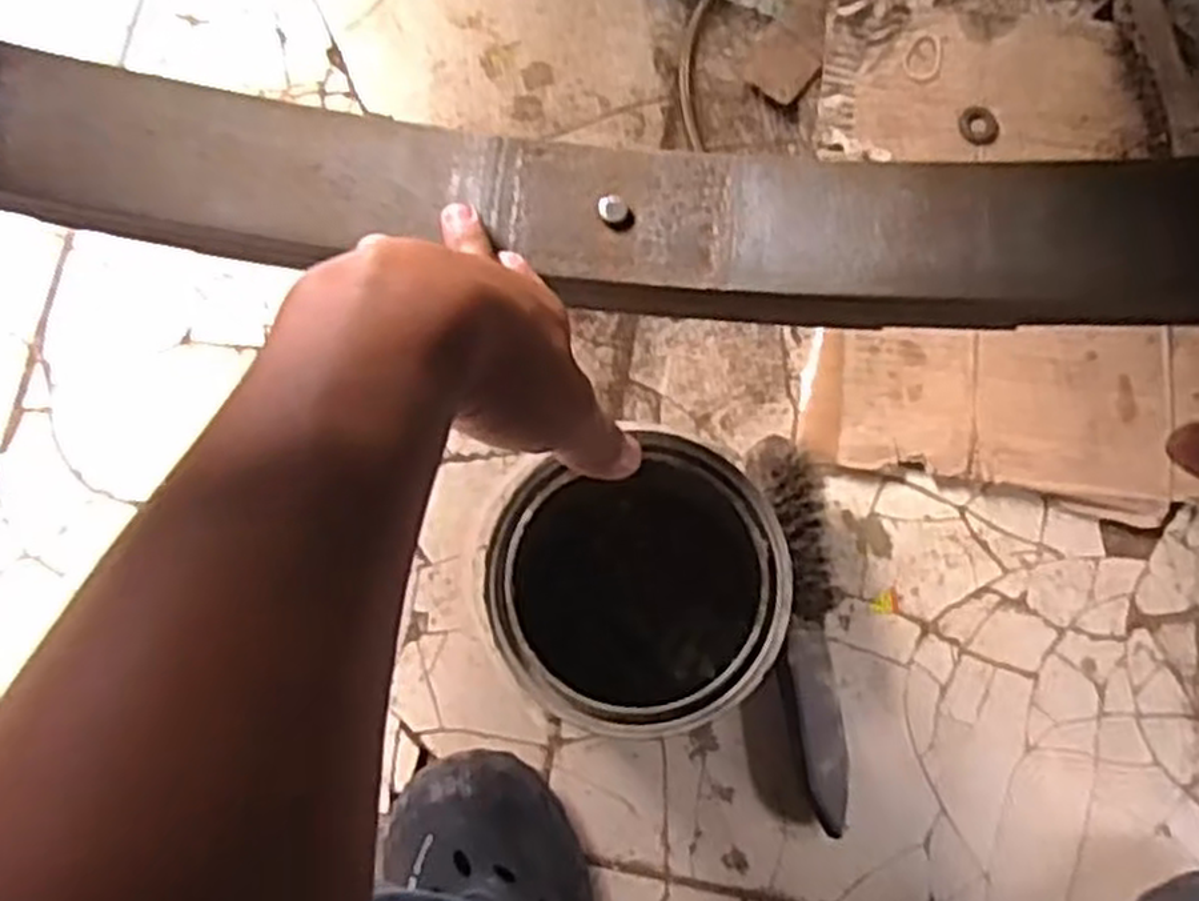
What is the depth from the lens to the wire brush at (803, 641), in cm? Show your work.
Edges: (780, 436), (839, 838)
Real size across the line of sight ≈ 25.0 cm
Apparent size = √((839 − 780)² + (838 − 436)²) = 406 px
Focal length ≈ 1010 px
Distance from the camera = focal length × real size ÷ apparent size = 1010 × 25.0 ÷ 406 = 62.2 cm
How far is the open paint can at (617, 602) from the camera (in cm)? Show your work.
Edges: (479, 581), (794, 581)
Real size across the line of sight ≈ 17.8 cm
Apparent size = 794 − 479 = 315 px
Distance from the camera = focal length × real size ÷ apparent size = 1010 × 17.8 ÷ 315 = 57.1 cm
